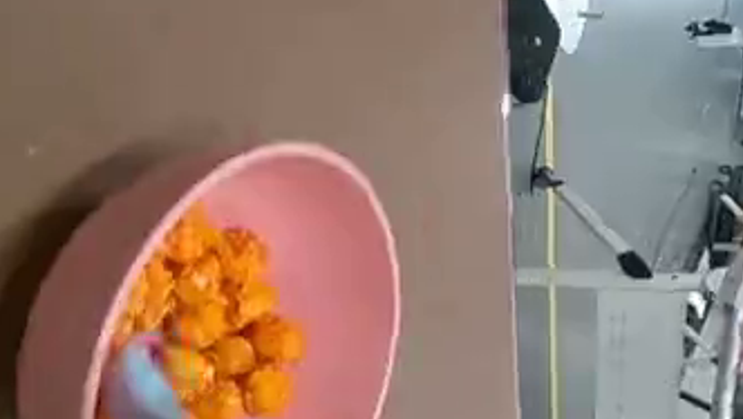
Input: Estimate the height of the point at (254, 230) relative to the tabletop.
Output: 22 millimeters
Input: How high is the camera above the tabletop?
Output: 200 millimeters
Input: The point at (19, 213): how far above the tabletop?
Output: 0 millimeters
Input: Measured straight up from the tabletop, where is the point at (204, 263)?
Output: 21 millimeters
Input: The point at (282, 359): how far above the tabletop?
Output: 31 millimeters
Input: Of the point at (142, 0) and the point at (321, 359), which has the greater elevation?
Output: the point at (321, 359)
